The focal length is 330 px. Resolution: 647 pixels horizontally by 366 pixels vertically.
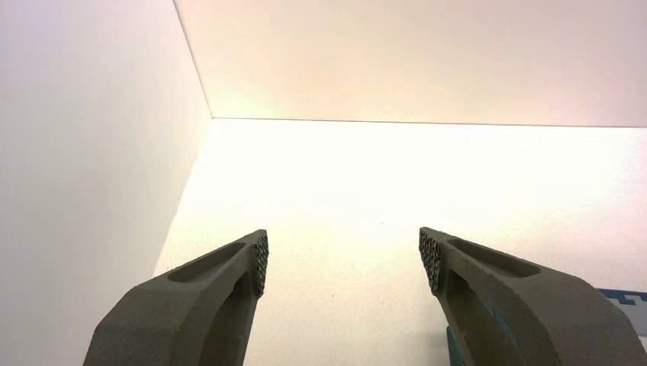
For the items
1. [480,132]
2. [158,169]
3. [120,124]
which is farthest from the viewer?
[480,132]

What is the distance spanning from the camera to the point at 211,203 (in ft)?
1.78

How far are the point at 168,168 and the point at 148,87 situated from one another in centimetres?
12.6

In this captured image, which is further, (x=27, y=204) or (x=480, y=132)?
(x=480, y=132)

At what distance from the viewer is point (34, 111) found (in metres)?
0.30

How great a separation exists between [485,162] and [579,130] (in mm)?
222

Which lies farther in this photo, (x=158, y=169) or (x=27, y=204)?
(x=158, y=169)

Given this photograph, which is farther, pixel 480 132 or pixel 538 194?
pixel 480 132

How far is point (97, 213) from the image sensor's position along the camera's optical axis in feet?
1.26

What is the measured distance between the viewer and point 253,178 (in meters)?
0.57

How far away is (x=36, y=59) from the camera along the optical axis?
302 mm

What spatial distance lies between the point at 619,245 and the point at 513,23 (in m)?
0.37

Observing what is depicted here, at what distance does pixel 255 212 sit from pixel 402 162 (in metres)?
0.27

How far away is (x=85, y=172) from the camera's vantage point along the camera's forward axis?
0.36m

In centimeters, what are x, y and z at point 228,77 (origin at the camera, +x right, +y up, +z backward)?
(-17.1, 19.7, -59.9)

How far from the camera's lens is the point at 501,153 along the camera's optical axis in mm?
598

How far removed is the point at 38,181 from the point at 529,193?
65.5 cm

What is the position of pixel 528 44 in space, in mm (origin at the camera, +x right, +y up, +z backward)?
(331, 228, -527)

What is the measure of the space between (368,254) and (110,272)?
0.34 metres

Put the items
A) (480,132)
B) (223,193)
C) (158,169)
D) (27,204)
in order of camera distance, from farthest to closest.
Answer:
(480,132) → (223,193) → (158,169) → (27,204)

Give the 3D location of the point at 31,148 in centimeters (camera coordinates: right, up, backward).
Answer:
(-26.8, 3.5, -30.1)

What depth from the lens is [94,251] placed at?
381 mm

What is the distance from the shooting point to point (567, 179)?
1.836ft
